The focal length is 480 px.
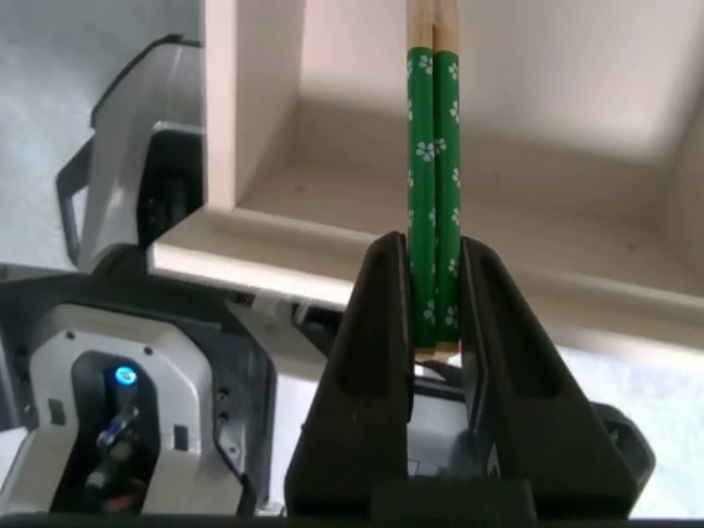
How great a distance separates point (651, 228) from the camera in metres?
0.37

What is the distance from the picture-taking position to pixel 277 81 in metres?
0.36

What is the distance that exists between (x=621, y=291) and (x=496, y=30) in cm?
22.5

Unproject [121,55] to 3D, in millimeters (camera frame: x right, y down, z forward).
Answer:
(-372, -340, 809)

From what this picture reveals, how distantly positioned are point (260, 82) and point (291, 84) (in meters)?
0.06

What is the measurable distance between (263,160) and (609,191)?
0.921 feet

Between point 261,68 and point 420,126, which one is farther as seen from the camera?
point 261,68

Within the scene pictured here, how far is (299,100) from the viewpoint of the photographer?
0.41 metres

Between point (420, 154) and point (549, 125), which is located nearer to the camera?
point (420, 154)

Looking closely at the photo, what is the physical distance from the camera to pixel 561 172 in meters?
0.39

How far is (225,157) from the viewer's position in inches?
12.56

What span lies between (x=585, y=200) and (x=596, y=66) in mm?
106

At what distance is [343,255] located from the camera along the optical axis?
0.30 metres

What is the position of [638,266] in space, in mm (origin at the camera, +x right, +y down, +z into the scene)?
(196, 2, 309)

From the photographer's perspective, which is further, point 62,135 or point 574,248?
point 62,135

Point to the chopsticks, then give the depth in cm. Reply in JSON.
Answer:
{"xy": [434, 148], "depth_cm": 15.4}

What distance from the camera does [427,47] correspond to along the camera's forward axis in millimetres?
158

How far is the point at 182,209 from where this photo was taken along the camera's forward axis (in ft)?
1.95
